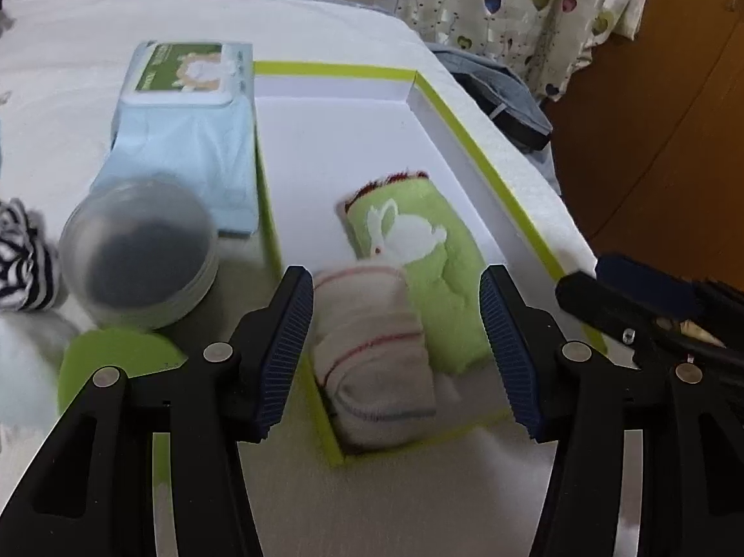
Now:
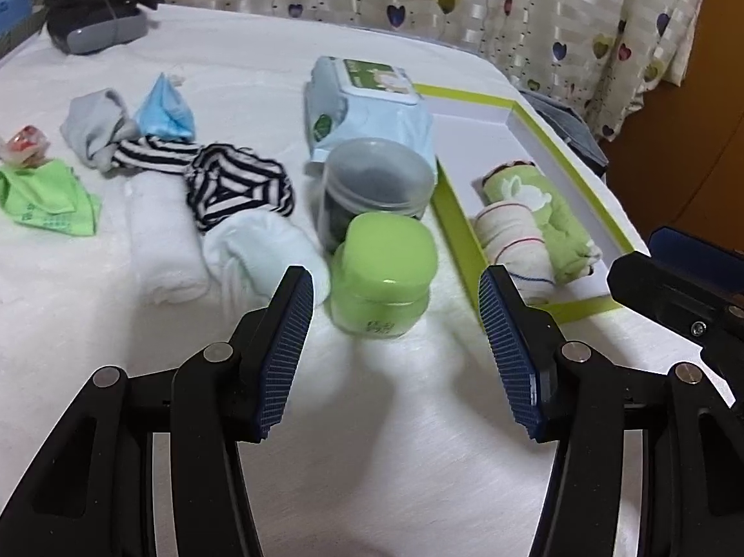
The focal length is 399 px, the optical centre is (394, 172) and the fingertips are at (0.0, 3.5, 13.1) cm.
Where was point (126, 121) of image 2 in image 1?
out of view
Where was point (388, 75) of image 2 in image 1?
[205, 60]
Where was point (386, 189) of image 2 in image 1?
[123, 270]
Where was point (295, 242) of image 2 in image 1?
[20, 365]
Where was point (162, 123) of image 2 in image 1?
out of view
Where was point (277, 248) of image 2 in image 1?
[4, 373]
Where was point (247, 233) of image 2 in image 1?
out of view
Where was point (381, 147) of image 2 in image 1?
[132, 195]
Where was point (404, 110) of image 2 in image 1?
[205, 118]
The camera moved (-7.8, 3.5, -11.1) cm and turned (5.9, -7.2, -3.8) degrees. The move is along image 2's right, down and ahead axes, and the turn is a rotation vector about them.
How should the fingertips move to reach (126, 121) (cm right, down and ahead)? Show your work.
In image 1: out of view, so can't triangulate
Estimated depth ≈ 25.4 cm
Right of the camera ≈ -20.6 cm
Down from the camera ≈ -3.9 cm
Offset = (right, down, depth) - fingertips = (-20.6, -3.9, 25.4) - (0.0, 3.5, 13.1) = (-20.6, -7.4, 12.3) cm
Between the fingers? no
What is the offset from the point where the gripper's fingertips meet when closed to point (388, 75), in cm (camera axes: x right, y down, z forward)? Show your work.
In image 1: (205, 60)
Lens distortion: too large to triangulate
Estimated depth ≈ 34.9 cm
Right of the camera ≈ -0.5 cm
Down from the camera ≈ -8.7 cm
Offset = (right, down, depth) - fingertips = (-0.5, -8.7, 34.9) - (0.0, 3.5, 13.1) = (-0.5, -12.2, 21.8) cm
Between the fingers? no
